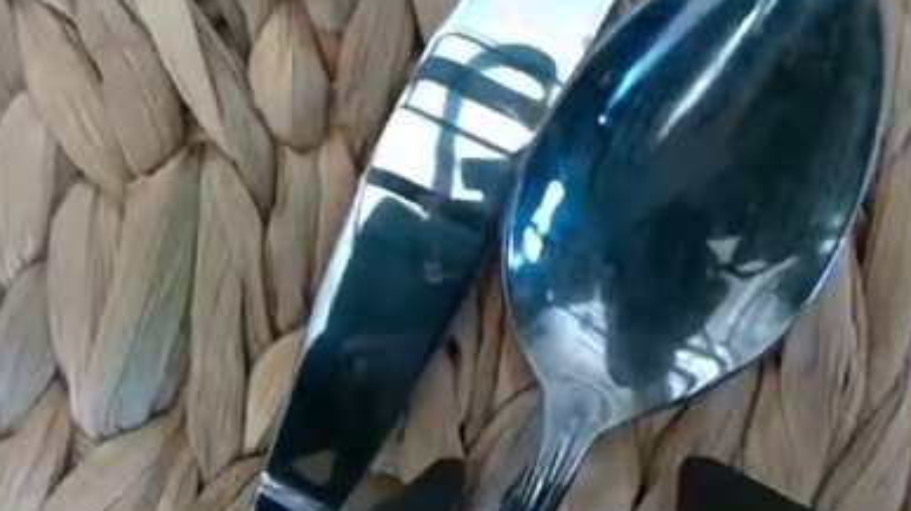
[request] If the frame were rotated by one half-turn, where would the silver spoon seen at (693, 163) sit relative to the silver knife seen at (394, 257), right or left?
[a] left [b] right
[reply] [a] left
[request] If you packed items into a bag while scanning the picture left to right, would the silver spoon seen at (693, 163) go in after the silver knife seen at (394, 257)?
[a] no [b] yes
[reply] [b] yes
